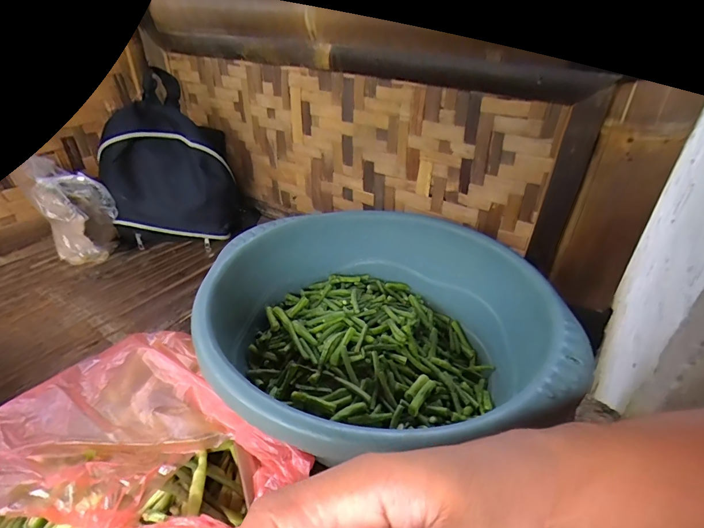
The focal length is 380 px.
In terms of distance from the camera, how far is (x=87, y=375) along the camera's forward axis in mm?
326

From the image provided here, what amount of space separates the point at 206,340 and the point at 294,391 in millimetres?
108

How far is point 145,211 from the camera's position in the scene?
2.149ft

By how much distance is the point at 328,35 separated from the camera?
1.898ft

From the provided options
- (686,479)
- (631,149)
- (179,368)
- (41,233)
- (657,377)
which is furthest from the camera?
(657,377)

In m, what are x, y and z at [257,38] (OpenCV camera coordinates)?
(-0.159, -0.381, 0.650)

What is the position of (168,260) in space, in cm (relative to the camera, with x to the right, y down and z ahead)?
(-34.6, -0.7, 72.4)

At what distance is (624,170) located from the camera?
0.455 metres

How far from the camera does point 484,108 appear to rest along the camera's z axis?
1.751ft

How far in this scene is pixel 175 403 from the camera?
0.299m

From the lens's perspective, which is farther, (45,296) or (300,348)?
(45,296)

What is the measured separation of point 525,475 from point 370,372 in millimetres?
245

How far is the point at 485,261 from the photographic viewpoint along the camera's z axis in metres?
0.483

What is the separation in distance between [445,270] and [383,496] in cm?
40.1

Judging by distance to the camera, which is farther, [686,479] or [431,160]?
[431,160]

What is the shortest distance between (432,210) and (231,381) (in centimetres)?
45.0

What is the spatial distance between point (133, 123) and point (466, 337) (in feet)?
1.985

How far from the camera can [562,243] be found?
0.534m

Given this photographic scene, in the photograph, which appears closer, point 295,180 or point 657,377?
point 295,180

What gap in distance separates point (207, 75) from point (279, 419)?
2.399 feet

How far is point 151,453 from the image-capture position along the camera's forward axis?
0.278 m

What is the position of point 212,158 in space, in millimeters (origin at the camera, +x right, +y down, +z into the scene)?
(-230, -174, 634)

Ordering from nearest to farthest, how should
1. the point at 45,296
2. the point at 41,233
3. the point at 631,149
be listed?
the point at 631,149
the point at 45,296
the point at 41,233
